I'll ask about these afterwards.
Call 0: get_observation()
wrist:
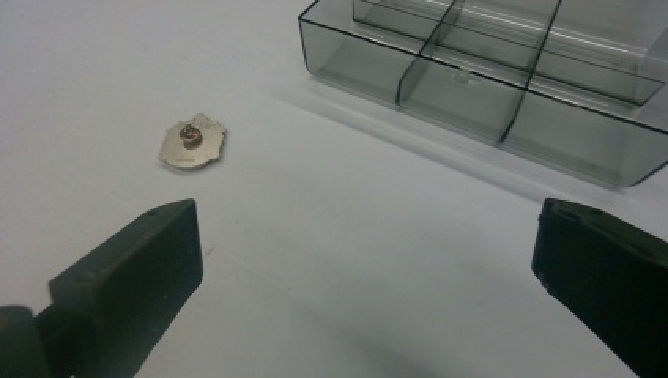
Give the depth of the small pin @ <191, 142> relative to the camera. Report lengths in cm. 19 centimeters
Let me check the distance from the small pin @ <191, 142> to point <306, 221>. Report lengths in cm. 8 centimeters
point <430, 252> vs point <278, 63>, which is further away point <278, 63>
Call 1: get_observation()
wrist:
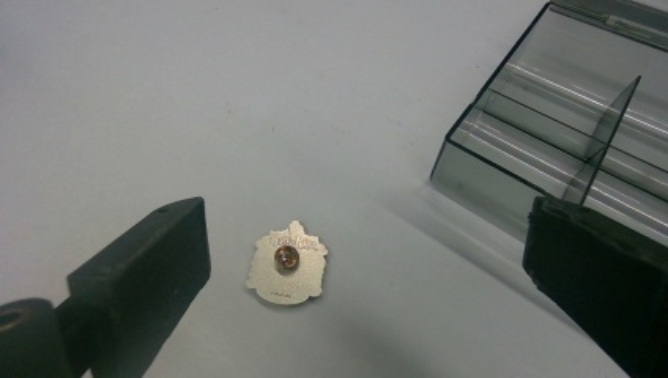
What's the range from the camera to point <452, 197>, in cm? 18 centimeters
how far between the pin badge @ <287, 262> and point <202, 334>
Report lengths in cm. 5 centimeters
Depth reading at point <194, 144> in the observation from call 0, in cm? 19 centimeters
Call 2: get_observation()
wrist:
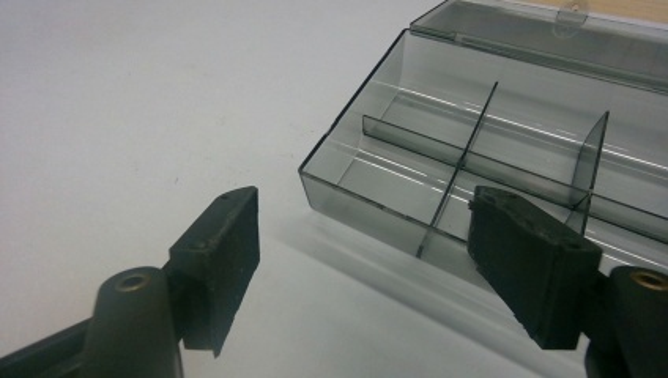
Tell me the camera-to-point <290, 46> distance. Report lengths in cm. 29 centimeters
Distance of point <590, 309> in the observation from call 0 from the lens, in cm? 7 centimeters
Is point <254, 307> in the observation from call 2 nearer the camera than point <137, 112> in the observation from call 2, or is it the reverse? point <254, 307> in the observation from call 2
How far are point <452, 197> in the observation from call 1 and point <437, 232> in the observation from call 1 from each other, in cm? 2 centimeters
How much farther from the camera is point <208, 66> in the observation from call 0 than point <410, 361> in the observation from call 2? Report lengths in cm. 8 centimeters
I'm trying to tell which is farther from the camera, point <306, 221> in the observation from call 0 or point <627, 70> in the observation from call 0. point <627, 70> in the observation from call 0
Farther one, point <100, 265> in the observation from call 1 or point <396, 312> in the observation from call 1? point <396, 312> in the observation from call 1
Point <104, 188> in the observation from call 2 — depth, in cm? 22 centimeters
